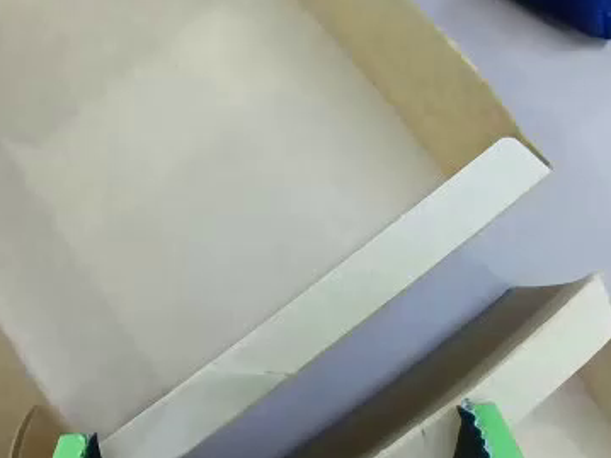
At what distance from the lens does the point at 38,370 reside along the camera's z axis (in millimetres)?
236

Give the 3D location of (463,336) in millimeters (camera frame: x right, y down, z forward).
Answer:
(57, 38, 215)

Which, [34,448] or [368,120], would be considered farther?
[368,120]

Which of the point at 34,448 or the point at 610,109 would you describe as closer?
the point at 34,448

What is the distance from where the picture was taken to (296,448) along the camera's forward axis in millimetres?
227

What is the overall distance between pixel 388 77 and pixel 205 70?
7.8 centimetres

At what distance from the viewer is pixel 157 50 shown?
0.25 m

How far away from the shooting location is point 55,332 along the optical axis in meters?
0.24

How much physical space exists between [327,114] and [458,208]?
0.354 feet

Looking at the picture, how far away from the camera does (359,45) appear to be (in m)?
0.23

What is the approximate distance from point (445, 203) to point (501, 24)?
0.459 ft

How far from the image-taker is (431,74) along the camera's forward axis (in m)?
0.19

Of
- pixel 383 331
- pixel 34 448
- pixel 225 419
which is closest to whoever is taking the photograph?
pixel 225 419

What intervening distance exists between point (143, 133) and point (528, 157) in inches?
6.14

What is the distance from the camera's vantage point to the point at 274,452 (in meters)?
0.23

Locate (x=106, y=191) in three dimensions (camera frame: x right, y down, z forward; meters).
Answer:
(-0.081, -0.016, 0.245)

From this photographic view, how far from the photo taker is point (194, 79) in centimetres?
25.2

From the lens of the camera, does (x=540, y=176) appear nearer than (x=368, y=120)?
Yes

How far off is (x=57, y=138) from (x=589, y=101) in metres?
0.23

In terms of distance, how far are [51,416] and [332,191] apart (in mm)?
146

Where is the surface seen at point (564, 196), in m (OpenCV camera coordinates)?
(0.108, -0.015, 0.242)

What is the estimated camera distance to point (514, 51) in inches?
9.89

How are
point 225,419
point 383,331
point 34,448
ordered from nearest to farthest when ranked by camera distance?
point 225,419 < point 34,448 < point 383,331
